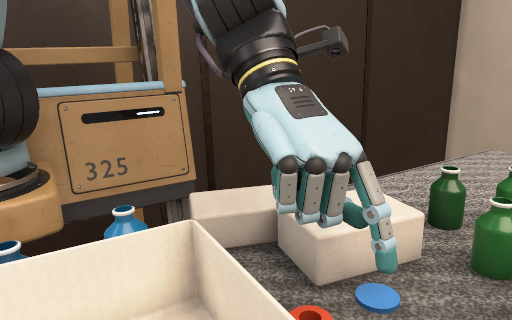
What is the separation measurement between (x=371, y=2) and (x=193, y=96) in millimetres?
919

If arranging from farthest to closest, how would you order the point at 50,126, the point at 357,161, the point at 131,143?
the point at 131,143, the point at 50,126, the point at 357,161

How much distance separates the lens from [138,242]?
333 mm

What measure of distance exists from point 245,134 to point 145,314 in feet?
3.904

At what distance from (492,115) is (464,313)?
190.8cm

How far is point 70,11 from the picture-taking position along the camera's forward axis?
1.129 metres

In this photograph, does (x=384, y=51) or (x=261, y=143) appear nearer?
(x=261, y=143)

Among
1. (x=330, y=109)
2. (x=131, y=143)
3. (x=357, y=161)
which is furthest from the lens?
(x=330, y=109)

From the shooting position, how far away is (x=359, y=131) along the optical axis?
182.0cm

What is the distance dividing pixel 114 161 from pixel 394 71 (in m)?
1.596

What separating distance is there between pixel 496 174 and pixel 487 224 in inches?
15.96

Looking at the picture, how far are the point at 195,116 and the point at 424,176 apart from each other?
2.879 feet

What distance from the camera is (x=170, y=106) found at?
635 mm

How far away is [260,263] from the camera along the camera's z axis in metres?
0.447

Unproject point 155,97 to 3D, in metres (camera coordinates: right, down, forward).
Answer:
(-0.164, -0.102, 0.622)

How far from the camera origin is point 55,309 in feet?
1.020

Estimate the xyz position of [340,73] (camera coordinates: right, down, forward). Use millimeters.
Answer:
(373, -382, 1685)

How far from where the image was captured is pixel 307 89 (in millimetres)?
330

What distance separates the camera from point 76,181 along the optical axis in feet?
1.877

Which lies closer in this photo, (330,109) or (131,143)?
(131,143)

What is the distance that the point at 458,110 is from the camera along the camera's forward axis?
2.085 metres

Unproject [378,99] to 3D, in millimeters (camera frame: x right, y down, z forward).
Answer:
(589, -291, 1835)

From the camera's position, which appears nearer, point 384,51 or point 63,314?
point 63,314
